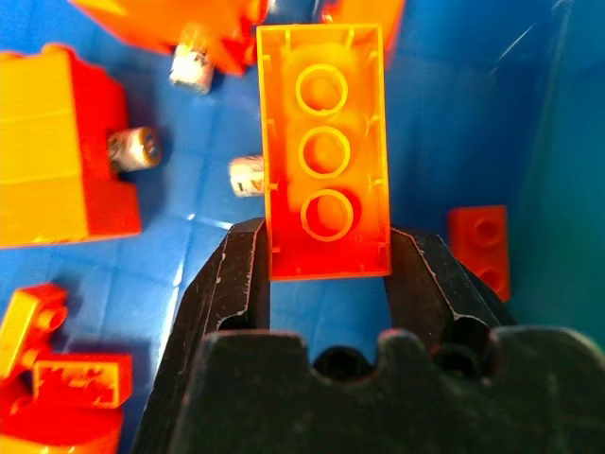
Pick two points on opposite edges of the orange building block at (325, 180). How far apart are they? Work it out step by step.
Actual span ≈ 6.6 cm
Edge pixels: (319, 25), (330, 277)
Apparent span = √((330 − 319)² + (277 − 25)²) = 252 px
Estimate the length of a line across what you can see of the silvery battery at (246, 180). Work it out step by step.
Actual span ≈ 1.1 cm
Edge pixels: (246, 157), (246, 196)
Apparent span = 196 − 157 = 39 px
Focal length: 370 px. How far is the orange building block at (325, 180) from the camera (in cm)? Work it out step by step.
Depth = focal length × actual span ÷ apparent span = 370 × 6.6 ÷ 252 = 9.7 cm
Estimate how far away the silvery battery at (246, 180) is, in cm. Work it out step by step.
Depth = focal length × actual span ÷ apparent span = 370 × 1.1 ÷ 39 = 10.4 cm
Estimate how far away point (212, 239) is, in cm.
13.1
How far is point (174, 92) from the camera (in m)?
0.136
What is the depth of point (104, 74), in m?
0.128
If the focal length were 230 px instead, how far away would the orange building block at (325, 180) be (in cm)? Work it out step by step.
Depth = focal length × actual span ÷ apparent span = 230 × 6.6 ÷ 252 = 6.0 cm
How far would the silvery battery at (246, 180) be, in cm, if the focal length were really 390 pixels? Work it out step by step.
Depth = focal length × actual span ÷ apparent span = 390 × 1.1 ÷ 39 = 11.0 cm
